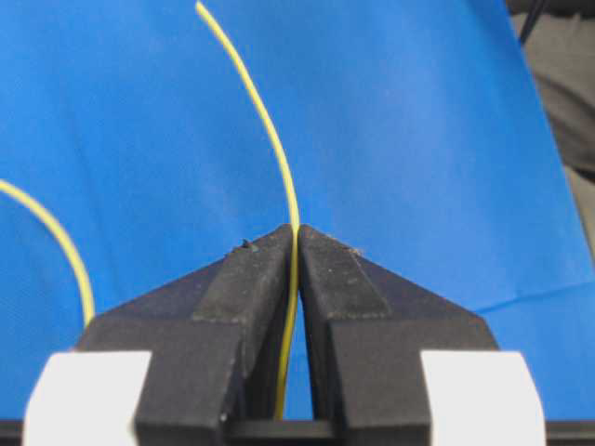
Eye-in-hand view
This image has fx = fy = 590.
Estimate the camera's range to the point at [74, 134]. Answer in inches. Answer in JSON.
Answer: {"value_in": 9.7}
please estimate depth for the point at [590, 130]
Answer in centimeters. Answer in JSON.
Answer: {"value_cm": 56.3}
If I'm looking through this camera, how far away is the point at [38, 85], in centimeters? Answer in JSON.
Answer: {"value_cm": 24.9}
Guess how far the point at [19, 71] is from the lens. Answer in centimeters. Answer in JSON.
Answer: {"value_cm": 24.8}
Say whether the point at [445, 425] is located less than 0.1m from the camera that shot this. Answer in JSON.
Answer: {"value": true}
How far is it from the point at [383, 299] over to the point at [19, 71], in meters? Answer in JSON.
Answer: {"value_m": 0.217}
